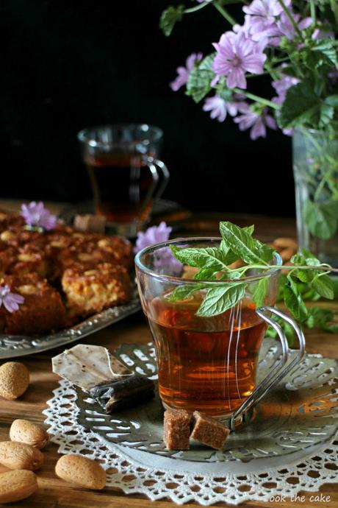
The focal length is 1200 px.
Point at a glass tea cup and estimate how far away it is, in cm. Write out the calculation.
Location: (210, 341)
Opposite edges: (150, 247), (254, 404)
Span in pixels = √((254 - 150)² + (404 - 247)²) = 188 px
Physical span ≈ 10.9 cm
Distance from the camera = focal length × physical span / span in pixels = 1200 × 10.9 / 188 = 69.6 cm
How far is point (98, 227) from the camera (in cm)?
101.3
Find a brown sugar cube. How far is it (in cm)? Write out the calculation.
Location: (176, 429)
Opposite edges: (176, 449), (177, 409)
Span in pixels = √((177 - 176)² + (449 - 409)²) = 40 px
Physical span ≈ 2.2 cm
Distance from the camera = focal length × physical span / span in pixels = 1200 × 2.2 / 40 = 66.0 cm
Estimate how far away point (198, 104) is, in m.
1.129
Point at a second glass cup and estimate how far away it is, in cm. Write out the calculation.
Location: (123, 172)
Opposite edges: (119, 125), (132, 235)
Span in pixels = √((132 - 119)² + (235 - 125)²) = 111 px
Physical span ≈ 9.8 cm
Distance from the camera = focal length × physical span / span in pixels = 1200 × 9.8 / 111 = 105.9 cm
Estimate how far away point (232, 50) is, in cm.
82.0
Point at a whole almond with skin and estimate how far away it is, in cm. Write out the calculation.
Location: (81, 471)
Opposite edges: (56, 462), (105, 481)
Span in pixels = √((105 - 56)² + (481 - 462)²) = 53 px
Physical span ≈ 2.8 cm
Distance from the camera = focal length × physical span / span in pixels = 1200 × 2.8 / 53 = 63.4 cm
